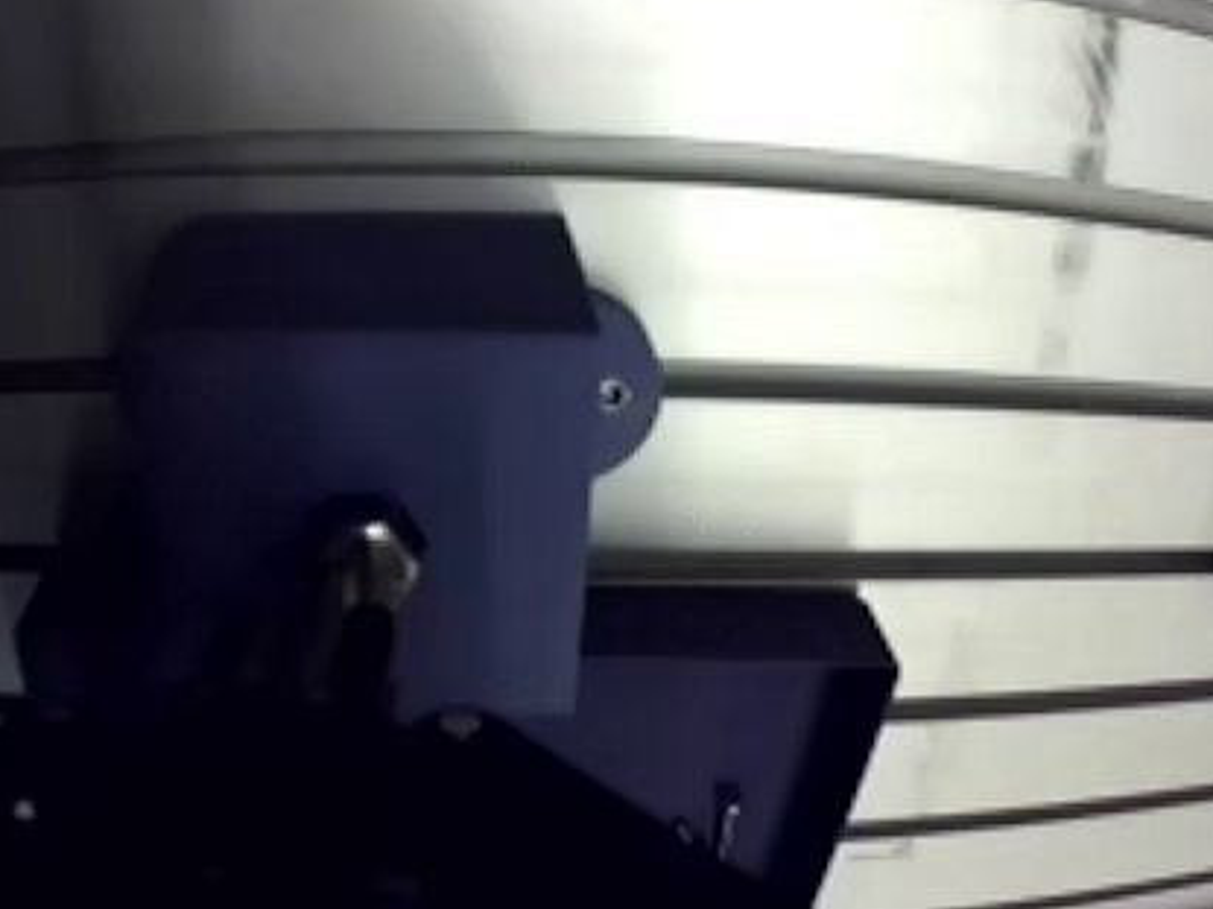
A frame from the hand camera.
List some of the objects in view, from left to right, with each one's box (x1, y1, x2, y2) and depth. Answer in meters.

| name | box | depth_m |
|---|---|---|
| black plastic part | [18, 213, 617, 719] | 0.170 |
| black plastic part | [517, 587, 897, 909] | 0.289 |

